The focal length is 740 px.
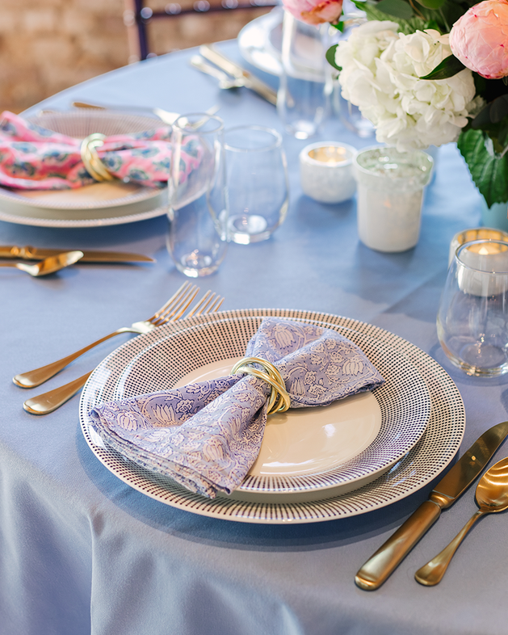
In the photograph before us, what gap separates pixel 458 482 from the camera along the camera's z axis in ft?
2.15

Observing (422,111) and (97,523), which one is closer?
(97,523)

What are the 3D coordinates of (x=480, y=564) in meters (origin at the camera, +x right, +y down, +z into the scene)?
(0.18, 0.20, 0.58)

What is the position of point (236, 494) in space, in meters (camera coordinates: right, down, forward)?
(-0.01, 0.15, 0.61)

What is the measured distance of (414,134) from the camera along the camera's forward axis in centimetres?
90

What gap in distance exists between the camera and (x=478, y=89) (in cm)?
87

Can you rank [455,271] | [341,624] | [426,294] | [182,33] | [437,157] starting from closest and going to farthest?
[341,624]
[455,271]
[426,294]
[437,157]
[182,33]

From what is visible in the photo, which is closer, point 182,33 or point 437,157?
point 437,157

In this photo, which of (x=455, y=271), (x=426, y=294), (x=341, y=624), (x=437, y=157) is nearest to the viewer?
(x=341, y=624)

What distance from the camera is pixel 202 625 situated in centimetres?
61

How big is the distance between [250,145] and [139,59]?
1212 mm

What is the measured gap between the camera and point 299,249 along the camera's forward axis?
1089mm

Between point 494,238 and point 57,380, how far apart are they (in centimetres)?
59

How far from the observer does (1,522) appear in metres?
0.76

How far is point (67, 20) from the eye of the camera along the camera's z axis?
150 inches

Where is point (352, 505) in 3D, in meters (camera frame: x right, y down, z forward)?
(0.08, 0.15, 0.60)

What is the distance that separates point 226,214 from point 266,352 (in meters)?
0.34

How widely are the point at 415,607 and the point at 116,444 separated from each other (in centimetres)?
28

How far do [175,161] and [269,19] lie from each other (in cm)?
98

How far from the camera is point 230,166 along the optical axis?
1.06 meters

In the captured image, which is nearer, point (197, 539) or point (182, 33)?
point (197, 539)

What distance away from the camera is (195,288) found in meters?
0.99

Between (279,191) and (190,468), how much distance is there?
1.91 feet
